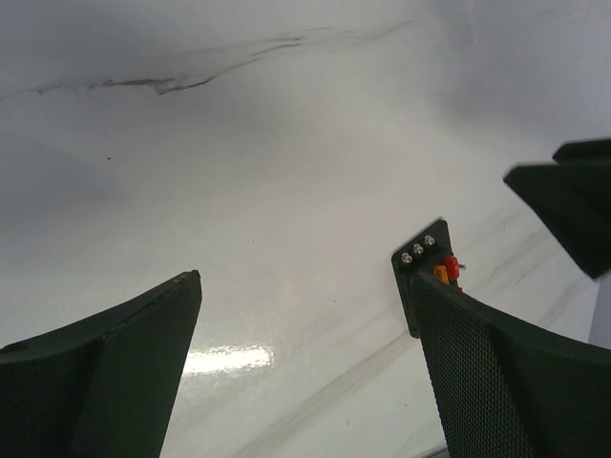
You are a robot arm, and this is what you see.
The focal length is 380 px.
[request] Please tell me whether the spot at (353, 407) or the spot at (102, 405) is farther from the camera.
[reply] That's the spot at (353, 407).
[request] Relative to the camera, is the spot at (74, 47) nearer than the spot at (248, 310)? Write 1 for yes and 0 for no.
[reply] 1
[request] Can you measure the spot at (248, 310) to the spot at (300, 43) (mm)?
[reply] Estimated: 166 mm.
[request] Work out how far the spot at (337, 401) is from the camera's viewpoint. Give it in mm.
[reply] I'd estimate 287 mm.
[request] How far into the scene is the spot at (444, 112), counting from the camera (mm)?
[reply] About 311 mm from the camera.
